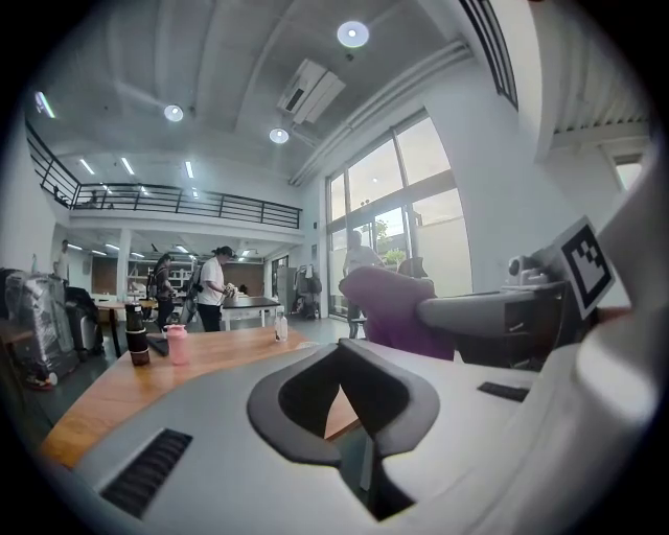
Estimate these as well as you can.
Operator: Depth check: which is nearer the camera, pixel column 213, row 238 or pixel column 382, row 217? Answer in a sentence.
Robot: Pixel column 382, row 217 is in front.
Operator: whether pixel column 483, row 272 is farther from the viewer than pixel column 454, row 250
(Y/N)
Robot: N
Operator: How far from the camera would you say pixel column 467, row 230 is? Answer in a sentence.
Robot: The depth is 6.0 ft.
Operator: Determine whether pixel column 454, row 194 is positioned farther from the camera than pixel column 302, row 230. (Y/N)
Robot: N
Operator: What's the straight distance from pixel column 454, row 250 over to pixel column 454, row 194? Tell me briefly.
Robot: Straight line: 3.1 ft.
